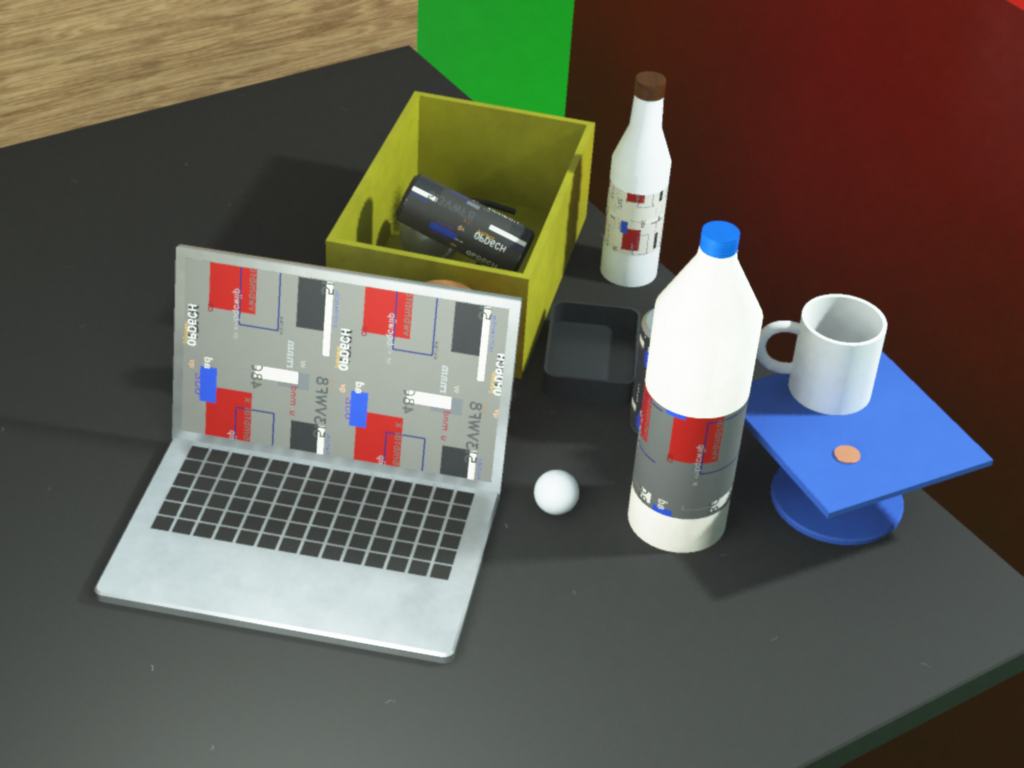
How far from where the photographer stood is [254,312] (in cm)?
157.6

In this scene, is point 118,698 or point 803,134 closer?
point 118,698

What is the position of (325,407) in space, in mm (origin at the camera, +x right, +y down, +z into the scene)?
(-167, 21, 1603)

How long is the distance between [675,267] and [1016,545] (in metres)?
0.630

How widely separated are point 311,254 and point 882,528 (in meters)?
0.674

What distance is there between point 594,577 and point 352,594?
0.211 m

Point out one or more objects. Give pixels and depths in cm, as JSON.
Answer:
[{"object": "mug", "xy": [828, 362], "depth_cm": 155.9}, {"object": "laptop", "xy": [324, 455], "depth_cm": 162.3}]

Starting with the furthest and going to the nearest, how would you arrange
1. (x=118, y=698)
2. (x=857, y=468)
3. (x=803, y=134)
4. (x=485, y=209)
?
(x=803, y=134), (x=485, y=209), (x=857, y=468), (x=118, y=698)

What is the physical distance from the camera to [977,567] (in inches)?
62.37

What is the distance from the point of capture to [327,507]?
5.182ft

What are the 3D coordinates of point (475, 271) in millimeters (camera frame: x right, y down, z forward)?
(-34, -106, 1690)

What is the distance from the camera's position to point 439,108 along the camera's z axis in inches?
76.26

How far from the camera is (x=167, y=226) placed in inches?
75.80

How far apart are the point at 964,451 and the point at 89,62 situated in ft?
3.530

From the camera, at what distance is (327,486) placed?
1601 mm

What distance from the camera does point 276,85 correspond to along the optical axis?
2170mm

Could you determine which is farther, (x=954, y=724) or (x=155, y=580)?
(x=954, y=724)

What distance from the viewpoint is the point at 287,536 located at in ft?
5.085
